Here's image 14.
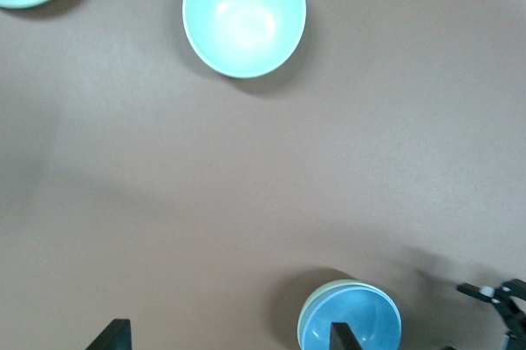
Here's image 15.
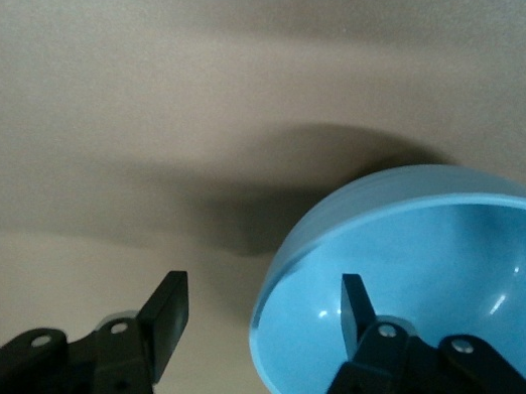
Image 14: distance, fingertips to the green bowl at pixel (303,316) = 28.0cm.
